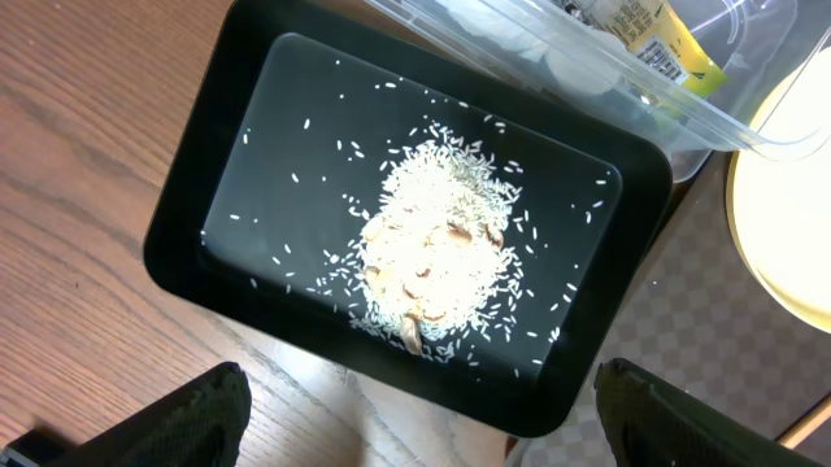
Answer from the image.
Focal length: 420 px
Along the gripper's own axes, the black tray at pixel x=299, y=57 is offset from the fingertips by 78mm left, 55mm up and 227mm forward.
